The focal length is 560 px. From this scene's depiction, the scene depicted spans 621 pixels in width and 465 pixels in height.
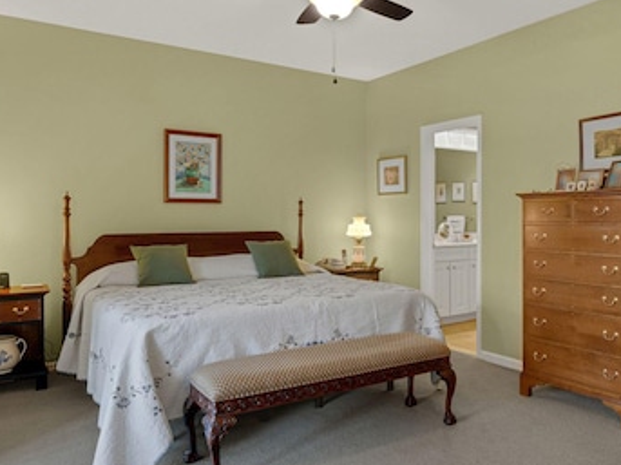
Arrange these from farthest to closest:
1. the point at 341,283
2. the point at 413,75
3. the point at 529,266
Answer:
the point at 413,75 > the point at 341,283 > the point at 529,266

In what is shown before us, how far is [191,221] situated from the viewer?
566 centimetres

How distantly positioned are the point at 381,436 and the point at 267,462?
0.67 meters

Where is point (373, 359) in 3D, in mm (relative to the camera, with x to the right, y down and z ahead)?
(377, 720, 3190)

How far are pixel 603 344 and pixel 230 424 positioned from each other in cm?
226

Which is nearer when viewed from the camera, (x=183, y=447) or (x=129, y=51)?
(x=183, y=447)

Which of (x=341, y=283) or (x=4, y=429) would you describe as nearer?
(x=4, y=429)

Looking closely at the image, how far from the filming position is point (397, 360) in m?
3.27

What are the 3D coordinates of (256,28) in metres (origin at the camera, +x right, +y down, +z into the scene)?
(-0.43, -1.73, 4.81)

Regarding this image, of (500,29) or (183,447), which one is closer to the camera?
(183,447)

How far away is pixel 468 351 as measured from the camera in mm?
5151

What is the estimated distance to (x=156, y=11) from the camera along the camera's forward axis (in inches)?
179

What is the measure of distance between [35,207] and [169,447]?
9.33 feet

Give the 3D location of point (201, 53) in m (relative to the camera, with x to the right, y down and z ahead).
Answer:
(-1.01, -1.74, 5.63)

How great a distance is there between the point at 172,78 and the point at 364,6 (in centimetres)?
269

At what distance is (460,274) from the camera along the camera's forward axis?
20.8 feet

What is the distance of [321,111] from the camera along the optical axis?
6.25 m

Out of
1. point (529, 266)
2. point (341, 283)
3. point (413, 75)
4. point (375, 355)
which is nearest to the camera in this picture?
point (375, 355)

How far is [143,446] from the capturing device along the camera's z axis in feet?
9.55

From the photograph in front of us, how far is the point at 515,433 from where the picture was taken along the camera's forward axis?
10.5 feet

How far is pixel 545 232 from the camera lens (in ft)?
12.0

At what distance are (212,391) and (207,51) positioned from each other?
3.79 meters

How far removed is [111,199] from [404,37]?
2967 millimetres
